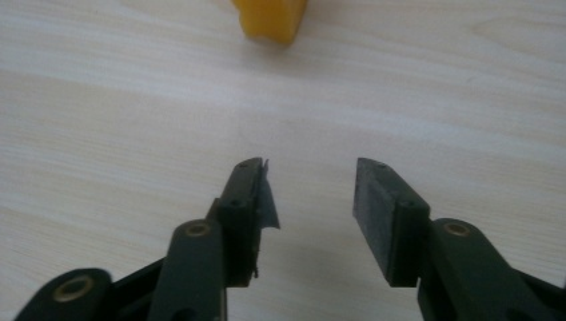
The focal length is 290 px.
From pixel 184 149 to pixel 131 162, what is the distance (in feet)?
0.105

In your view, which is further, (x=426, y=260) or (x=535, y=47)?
(x=535, y=47)

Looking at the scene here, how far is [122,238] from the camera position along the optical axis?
0.156 meters

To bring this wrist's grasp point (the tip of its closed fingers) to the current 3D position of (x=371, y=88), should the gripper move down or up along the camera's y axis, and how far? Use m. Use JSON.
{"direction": "up", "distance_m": 0.043}

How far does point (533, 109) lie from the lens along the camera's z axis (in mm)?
139

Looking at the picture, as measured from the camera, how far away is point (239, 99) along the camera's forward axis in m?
0.159

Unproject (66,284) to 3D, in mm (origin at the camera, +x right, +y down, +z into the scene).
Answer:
(-41, 24, 55)

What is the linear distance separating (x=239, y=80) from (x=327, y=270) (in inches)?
4.30

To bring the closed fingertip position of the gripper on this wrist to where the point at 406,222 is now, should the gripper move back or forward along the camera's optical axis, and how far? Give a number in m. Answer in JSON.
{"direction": "back", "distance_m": 0.041}

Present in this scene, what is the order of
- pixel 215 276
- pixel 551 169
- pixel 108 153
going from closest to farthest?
pixel 215 276 < pixel 551 169 < pixel 108 153

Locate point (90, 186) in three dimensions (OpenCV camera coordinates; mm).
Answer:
(-109, 15, 163)

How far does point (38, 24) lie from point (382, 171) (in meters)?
0.227

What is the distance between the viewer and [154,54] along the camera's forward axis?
170mm

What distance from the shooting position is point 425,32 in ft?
0.496

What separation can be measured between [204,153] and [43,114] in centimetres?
10.7

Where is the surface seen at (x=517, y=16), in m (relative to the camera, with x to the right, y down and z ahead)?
(0.119, -0.073, 0.147)

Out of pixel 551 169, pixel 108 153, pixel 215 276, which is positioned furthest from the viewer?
pixel 108 153

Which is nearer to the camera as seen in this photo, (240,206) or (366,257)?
(240,206)

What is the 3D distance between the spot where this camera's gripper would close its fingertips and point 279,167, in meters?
0.039

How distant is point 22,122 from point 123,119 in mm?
67

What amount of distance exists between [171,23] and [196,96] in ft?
0.164

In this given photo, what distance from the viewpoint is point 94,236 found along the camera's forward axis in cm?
15.8

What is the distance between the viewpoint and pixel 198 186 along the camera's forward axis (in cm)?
15.4

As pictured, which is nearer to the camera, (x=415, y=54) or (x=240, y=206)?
(x=240, y=206)

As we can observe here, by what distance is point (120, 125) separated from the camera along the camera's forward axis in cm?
16.6

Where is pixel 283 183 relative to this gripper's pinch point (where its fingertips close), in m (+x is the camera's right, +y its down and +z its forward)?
(-0.008, 0.005, 0.036)

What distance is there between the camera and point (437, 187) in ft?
0.455
